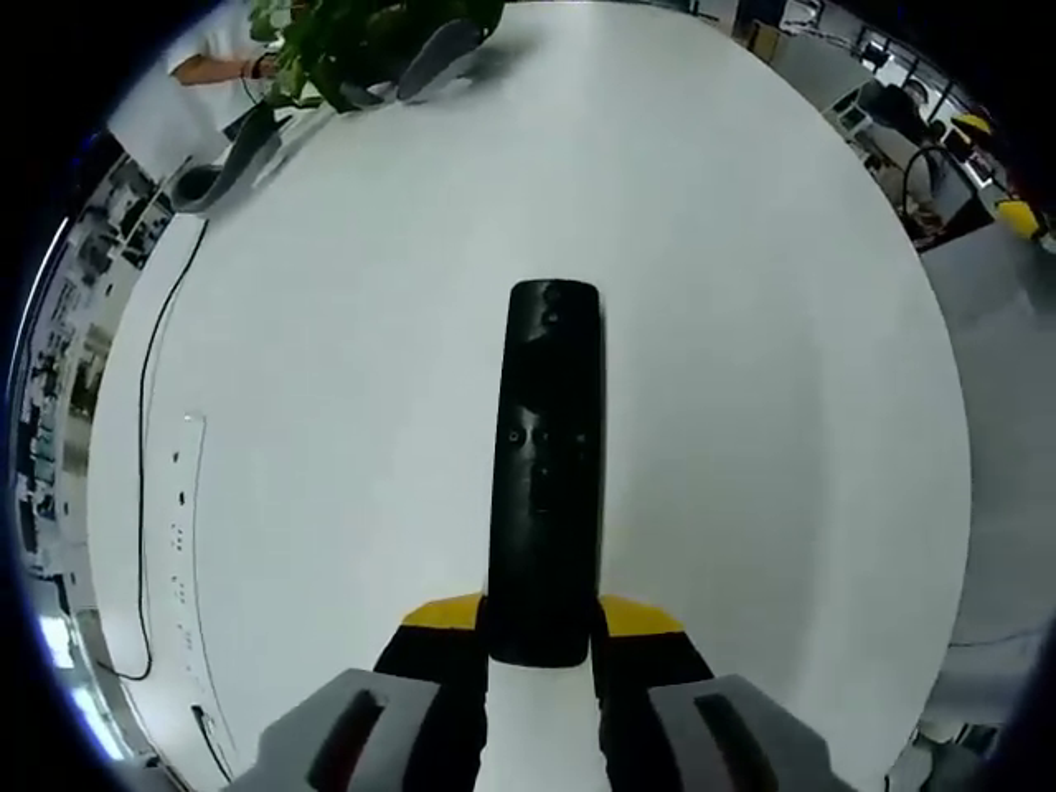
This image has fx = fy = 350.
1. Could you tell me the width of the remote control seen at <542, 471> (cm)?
3.7 centimetres
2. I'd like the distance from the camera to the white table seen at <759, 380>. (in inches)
5.3 inches
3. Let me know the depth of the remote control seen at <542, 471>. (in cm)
11.3 centimetres
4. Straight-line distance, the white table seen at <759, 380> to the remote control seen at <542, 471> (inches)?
4.1 inches
